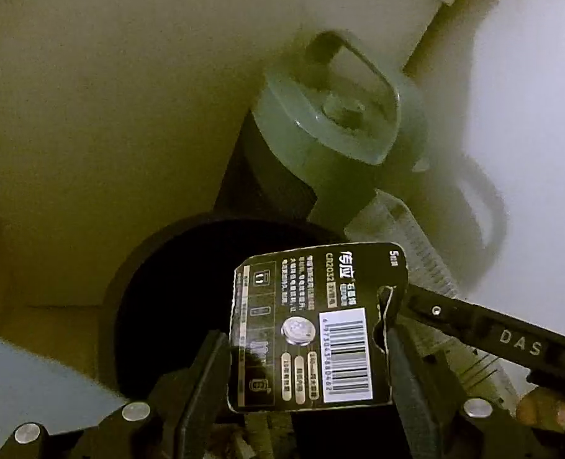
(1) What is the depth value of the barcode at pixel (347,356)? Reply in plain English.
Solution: Roughly 11.7 cm from the viewpoint.
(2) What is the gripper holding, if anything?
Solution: It is holding a dark package with pale printing and a barcode on it.
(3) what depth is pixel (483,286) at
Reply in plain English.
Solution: It's 41.7 cm away.
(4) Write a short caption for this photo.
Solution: A robot gripper holds a dark printed package near a round black opening, with a grey-green handled object behind it.
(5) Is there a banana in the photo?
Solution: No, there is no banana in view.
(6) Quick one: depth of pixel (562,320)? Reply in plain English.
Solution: 32.0 cm.
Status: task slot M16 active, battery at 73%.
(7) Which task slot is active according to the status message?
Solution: The active task slot is M16.
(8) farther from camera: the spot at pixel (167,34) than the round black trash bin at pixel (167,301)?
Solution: yes
